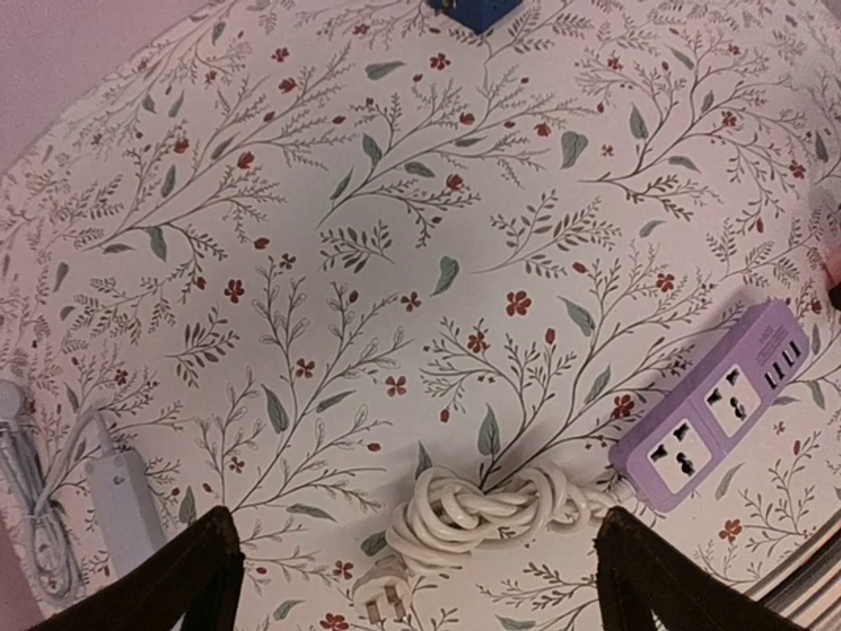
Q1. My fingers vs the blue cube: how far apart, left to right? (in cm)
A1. 5.7 cm to the right

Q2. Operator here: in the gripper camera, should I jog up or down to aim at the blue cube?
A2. up

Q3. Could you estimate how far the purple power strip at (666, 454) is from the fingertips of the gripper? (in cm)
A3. 19.9 cm

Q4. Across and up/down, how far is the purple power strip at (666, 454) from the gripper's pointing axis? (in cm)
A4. 14.5 cm to the right and 8.4 cm down

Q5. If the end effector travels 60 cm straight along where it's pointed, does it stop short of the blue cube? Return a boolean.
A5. false

